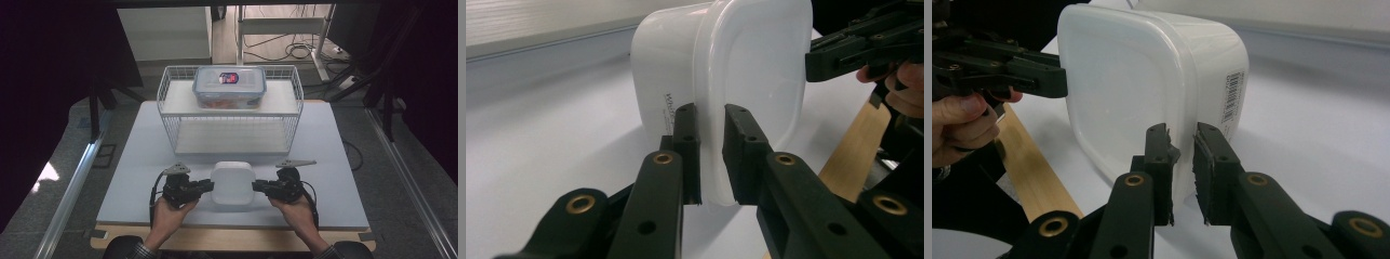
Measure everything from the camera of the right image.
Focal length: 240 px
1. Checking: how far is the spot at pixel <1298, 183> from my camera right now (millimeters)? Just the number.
151
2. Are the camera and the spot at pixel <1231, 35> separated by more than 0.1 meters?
Yes.
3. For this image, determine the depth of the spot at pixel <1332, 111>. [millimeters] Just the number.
163
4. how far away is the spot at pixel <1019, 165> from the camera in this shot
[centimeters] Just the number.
32
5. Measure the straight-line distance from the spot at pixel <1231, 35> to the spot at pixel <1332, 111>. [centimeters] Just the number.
9
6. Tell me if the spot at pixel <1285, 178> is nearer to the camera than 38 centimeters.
Yes.
